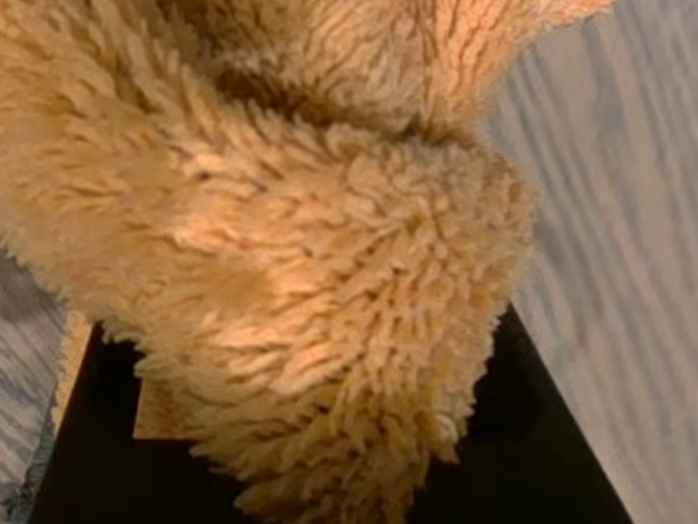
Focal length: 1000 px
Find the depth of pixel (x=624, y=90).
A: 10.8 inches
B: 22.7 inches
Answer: A
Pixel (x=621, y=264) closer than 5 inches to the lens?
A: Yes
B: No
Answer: B
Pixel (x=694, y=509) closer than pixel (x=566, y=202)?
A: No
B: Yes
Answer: A
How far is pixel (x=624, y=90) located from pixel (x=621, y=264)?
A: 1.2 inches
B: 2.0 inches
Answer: B
